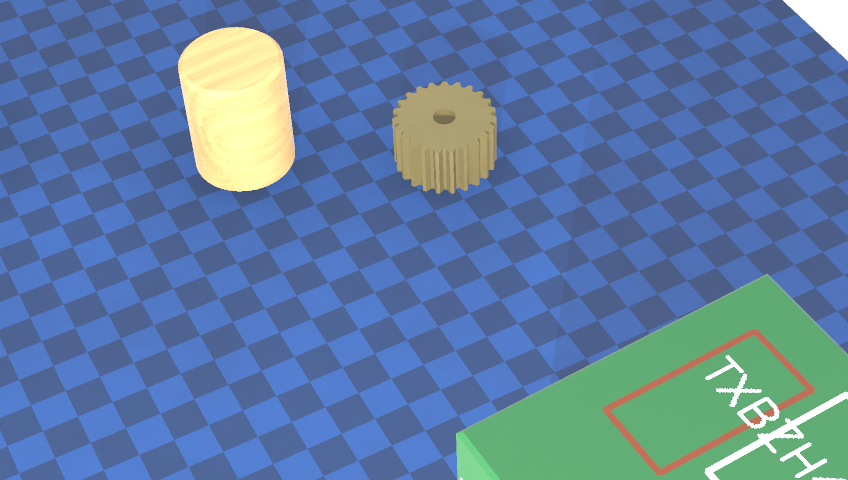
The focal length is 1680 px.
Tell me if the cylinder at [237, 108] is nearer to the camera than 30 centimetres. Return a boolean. false
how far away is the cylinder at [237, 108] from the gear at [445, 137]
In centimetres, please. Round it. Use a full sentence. A string stretched from the gear at [445, 137] to the cylinder at [237, 108] would measure 7 centimetres.
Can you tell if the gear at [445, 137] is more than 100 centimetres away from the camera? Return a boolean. false
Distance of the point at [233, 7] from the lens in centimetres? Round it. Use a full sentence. Along the camera's viewing axis, the point at [233, 7] is 66 centimetres out.
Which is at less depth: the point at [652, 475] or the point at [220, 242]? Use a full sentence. Comparing how far the point at [652, 475] and the point at [220, 242] are from the camera, the nearer is the point at [652, 475].
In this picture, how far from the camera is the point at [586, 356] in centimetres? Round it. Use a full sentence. The point at [586, 356] has a depth from the camera of 53 centimetres.
